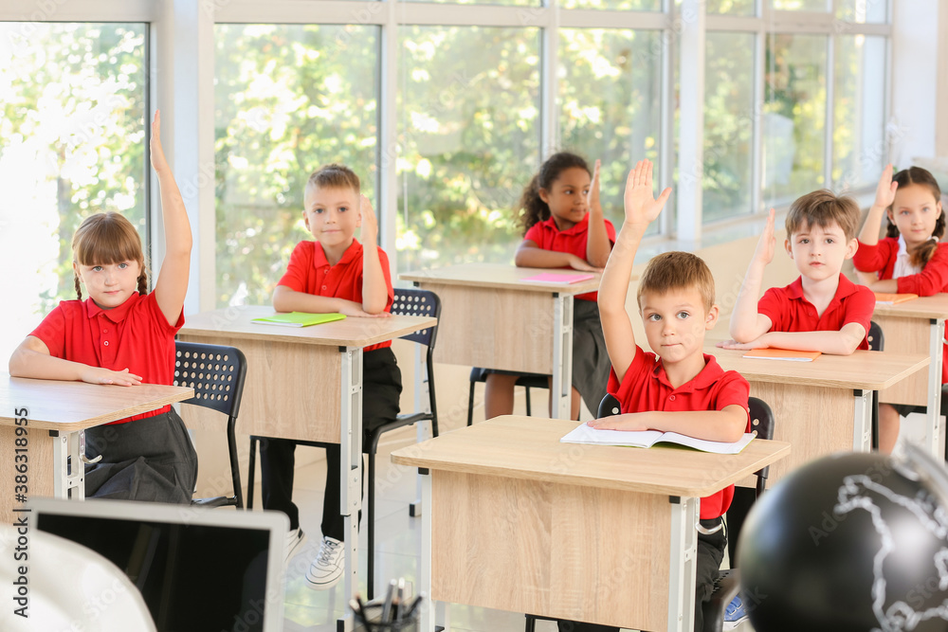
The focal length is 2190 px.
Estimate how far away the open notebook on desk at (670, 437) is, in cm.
381.8
